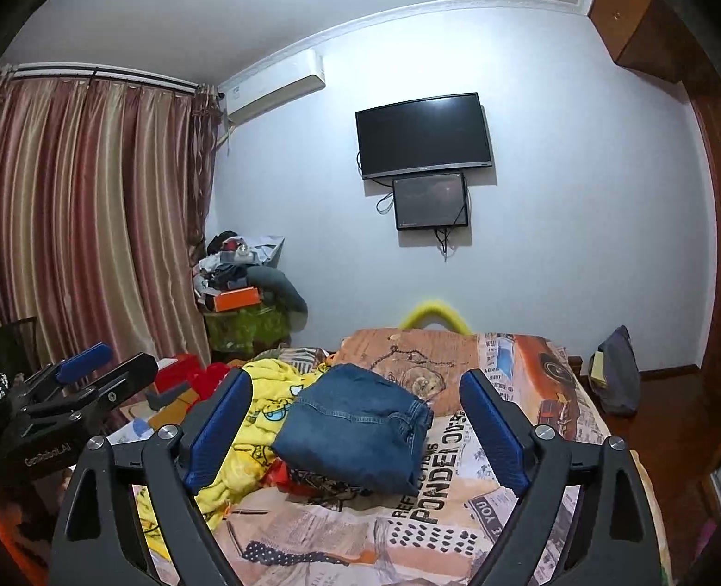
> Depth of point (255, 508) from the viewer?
Approximately 38.7 cm.
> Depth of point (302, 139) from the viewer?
Approximately 169.8 cm.
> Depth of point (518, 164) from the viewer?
Approximately 124.3 cm.
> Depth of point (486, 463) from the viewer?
Approximately 39.4 cm.
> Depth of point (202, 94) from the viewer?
Approximately 161.5 cm.
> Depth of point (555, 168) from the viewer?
Approximately 116.0 cm.
